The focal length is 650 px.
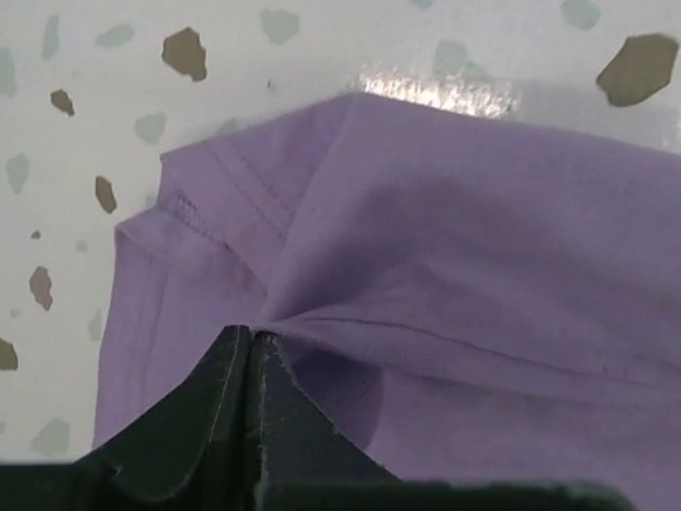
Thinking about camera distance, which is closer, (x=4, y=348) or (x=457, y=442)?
(x=457, y=442)

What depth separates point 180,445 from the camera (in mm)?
81

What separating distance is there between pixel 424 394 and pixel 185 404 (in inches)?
3.94

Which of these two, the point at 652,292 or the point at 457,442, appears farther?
the point at 457,442

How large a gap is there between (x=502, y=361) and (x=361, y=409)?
0.043 m

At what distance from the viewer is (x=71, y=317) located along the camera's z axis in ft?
0.777

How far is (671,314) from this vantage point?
0.155m

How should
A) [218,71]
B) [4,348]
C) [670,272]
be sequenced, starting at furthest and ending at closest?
[4,348], [218,71], [670,272]

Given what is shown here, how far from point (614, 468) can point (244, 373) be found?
10.9cm

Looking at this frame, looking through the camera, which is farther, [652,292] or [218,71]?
[218,71]

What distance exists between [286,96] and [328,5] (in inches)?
1.13

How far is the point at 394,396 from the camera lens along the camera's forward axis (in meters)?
0.186

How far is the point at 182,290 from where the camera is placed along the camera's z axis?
21.1cm

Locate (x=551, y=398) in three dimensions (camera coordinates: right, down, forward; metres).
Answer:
(0.054, 0.037, 0.172)

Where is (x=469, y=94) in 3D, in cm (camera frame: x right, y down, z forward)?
(3.4, -4.3, 17.3)

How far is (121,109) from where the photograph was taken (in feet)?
0.704

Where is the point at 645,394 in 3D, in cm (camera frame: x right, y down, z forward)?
(7.4, 3.4, 16.4)

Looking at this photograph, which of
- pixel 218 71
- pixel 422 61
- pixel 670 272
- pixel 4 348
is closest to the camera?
pixel 670 272

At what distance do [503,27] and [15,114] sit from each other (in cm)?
17.8

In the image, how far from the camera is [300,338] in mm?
167

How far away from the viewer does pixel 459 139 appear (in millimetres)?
162

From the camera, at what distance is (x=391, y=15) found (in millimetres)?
177
